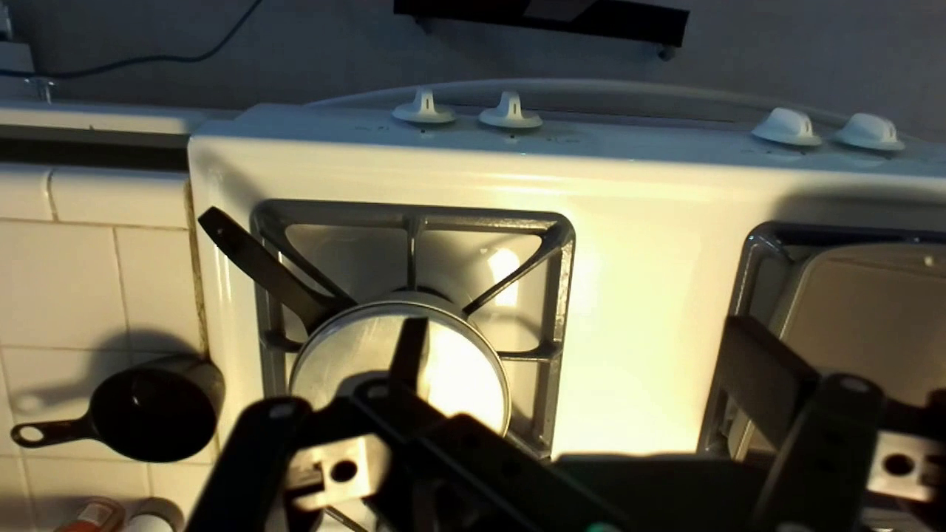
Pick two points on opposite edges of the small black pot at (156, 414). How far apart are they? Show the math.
Actual size ≈ 17.2 cm
Opposite edges: (30, 448), (223, 394)
Size in the image = sqrt((223 - 30)^2 + (448 - 394)^2) = 200 px
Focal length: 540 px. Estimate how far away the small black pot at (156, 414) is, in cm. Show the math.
Depth = focal length * actual size / size in the image = 540 * 17.2 / 200 = 46.4 cm
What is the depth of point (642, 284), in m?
0.462
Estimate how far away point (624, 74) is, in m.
1.326
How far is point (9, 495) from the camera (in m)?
0.509
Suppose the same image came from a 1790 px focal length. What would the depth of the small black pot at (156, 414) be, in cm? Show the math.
Depth = focal length * actual size / size in the image = 1790 * 17.2 / 200 = 153.9 cm
